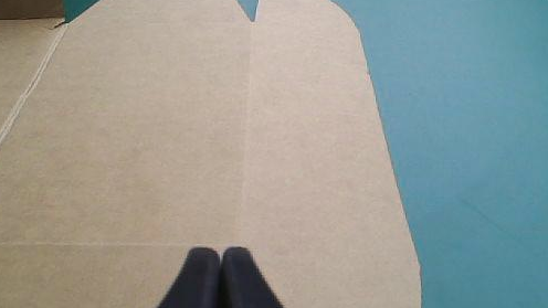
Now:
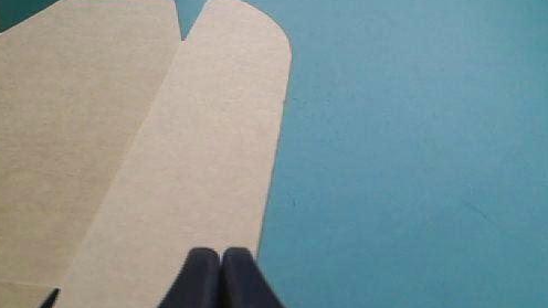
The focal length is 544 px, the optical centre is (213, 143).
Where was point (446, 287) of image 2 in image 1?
[444, 286]
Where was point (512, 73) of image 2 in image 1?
[510, 72]
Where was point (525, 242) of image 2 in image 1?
[522, 241]
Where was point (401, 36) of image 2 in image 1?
[400, 35]
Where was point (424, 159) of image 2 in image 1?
[423, 158]
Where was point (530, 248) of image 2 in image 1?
[528, 248]
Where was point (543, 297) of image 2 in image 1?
[540, 296]
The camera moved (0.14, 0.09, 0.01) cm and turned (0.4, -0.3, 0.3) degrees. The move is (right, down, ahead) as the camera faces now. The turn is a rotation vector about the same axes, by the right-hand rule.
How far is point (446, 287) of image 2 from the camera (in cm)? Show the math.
Match in image 1: (444, 286)
Lens distortion: small
Corrected for the turn = (444, 286) rotated by (-0.4, 0.3, -0.3) degrees = (449, 289)
Shift in x = 449 − 446 = 3 px, too small to triangulate
Estimated depth ≈ 24.8 cm
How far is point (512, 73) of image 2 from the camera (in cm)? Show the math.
Match in image 1: (510, 72)
Lens distortion: small
Corrected for the turn = (510, 72) rotated by (-0.4, 0.3, -0.3) degrees = (513, 74)
Shift in x = 513 − 512 = 1 px, too small to triangulate
Estimated depth ≈ 37.6 cm
